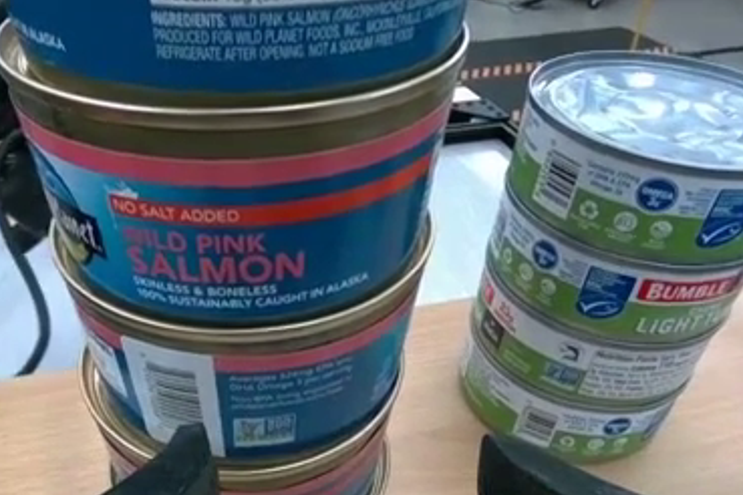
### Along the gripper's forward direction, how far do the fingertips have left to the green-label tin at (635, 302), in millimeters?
93

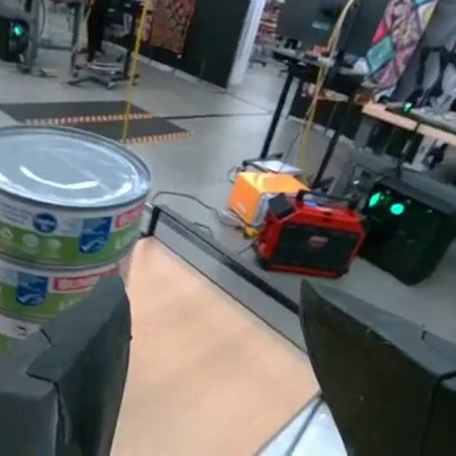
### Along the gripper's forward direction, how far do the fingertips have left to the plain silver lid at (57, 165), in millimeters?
100

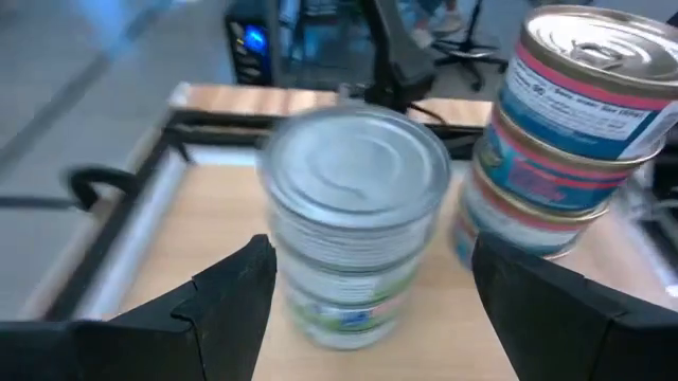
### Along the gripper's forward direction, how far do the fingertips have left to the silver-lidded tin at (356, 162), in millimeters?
47

